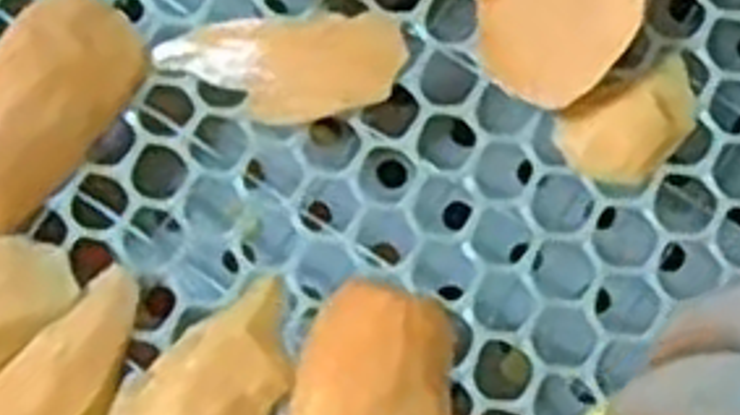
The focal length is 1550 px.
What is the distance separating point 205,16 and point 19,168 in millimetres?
76

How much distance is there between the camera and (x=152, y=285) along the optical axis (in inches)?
19.15

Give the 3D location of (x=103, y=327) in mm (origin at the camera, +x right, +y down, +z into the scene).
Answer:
(-79, 36, 471)

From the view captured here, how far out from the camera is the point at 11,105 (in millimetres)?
470

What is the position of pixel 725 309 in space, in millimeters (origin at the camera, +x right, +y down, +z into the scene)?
(98, 28, 420)

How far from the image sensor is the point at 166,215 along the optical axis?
0.488 metres

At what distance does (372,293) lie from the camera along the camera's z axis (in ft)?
1.504

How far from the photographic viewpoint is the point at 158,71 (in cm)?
50.0

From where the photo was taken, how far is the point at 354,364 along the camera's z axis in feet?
1.490

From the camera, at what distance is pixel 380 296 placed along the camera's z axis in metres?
0.456

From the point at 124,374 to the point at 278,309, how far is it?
0.049 meters

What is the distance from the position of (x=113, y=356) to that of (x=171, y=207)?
0.161ft

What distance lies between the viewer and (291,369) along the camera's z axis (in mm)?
464

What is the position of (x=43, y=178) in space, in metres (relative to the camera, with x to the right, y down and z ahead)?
(-0.100, -0.009, 0.486)

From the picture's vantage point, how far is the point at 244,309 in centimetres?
46.9
